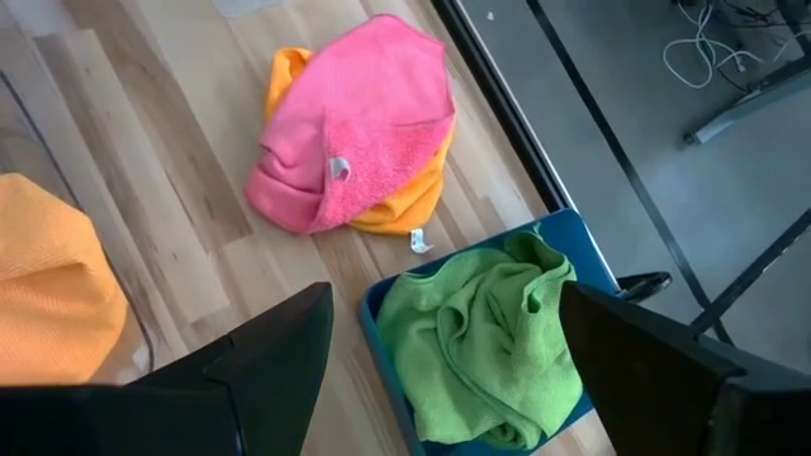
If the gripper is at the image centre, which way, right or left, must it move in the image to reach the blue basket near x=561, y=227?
right

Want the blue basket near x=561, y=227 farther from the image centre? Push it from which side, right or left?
left

